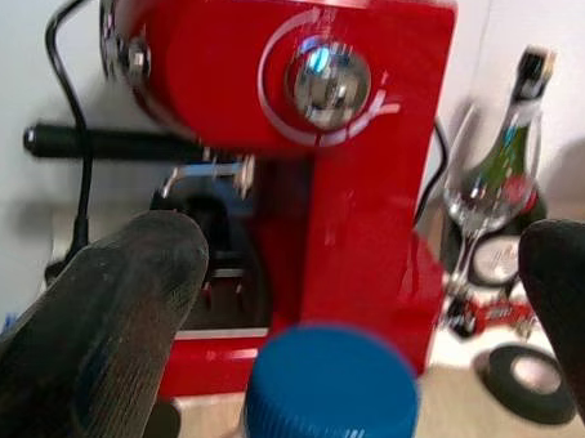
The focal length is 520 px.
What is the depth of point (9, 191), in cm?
49.6
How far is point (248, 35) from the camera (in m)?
0.285
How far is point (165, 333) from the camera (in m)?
0.081
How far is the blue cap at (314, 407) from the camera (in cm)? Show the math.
Actual size ≈ 3.2 cm
Edge pixels: (246, 394), (416, 428)
Apparent size = √((416 - 246)² + (428 - 394)²) = 173 px
Distance = focal length · actual size / apparent size = 520 · 3.2 / 173 = 9.6 cm
